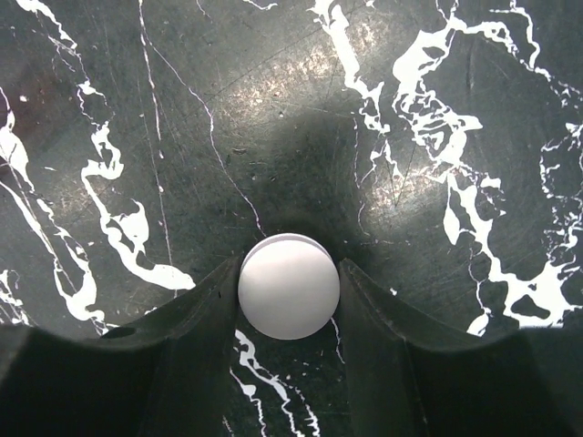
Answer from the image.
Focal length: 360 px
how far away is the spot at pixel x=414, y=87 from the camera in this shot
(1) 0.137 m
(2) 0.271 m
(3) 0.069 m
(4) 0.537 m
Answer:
(1)
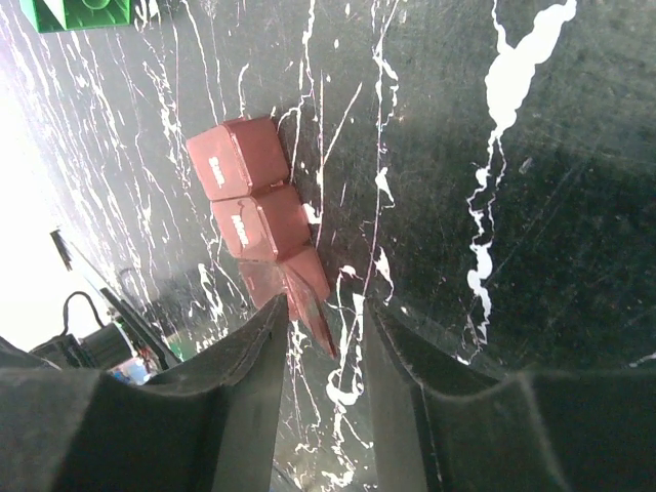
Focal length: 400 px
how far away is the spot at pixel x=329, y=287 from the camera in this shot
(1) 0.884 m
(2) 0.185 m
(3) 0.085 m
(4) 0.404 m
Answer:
(2)
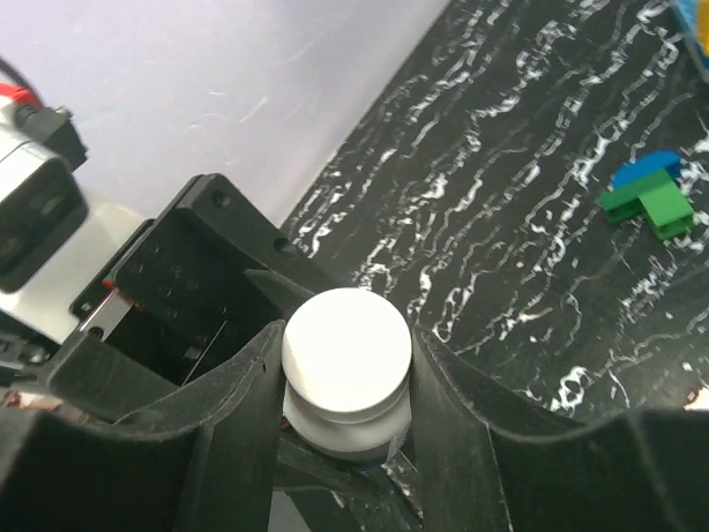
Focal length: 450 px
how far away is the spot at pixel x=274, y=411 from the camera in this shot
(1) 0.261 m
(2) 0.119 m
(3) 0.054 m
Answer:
(2)
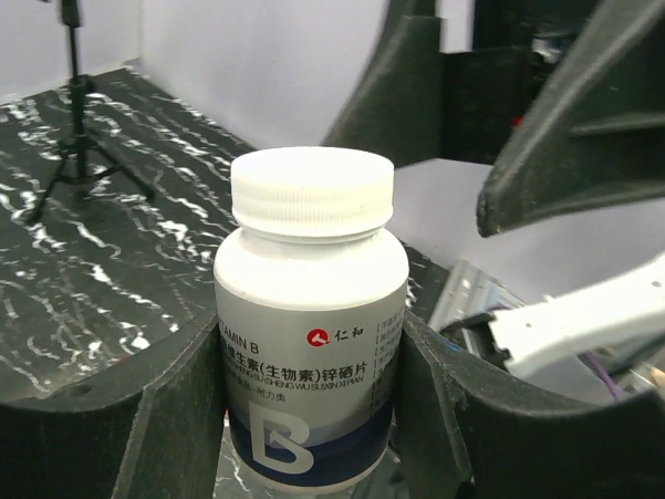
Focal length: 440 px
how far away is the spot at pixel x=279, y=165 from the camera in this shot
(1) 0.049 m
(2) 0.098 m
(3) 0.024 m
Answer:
(2)
